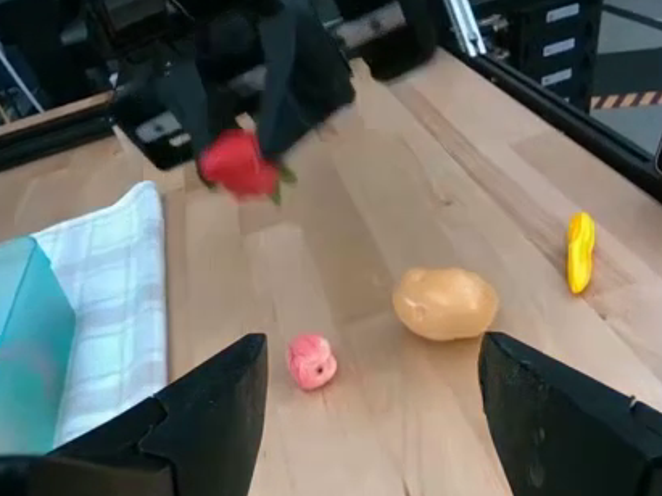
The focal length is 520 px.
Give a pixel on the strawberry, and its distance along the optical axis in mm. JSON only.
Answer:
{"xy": [237, 165], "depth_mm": 234}

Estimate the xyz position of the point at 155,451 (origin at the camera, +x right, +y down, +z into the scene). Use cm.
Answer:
(-2.1, 2.4, 6.0)

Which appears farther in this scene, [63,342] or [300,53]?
[63,342]

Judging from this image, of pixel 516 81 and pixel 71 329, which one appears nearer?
pixel 71 329

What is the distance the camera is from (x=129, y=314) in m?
0.37

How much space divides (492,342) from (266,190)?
0.16 meters

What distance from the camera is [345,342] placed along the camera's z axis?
314 mm

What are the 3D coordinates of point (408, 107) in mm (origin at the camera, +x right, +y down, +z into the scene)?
(79, -145, 543)

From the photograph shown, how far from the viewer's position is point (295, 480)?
0.25 m

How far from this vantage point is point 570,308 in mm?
298

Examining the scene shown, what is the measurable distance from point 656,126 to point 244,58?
2116 millimetres

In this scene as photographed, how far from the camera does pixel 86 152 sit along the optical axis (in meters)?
0.64

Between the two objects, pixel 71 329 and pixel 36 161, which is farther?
pixel 36 161

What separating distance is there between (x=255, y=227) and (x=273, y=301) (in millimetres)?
94

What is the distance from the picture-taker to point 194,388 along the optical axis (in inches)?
3.06

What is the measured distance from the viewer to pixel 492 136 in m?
0.46

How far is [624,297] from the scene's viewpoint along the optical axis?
0.30m

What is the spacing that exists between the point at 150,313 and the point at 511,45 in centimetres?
60.1
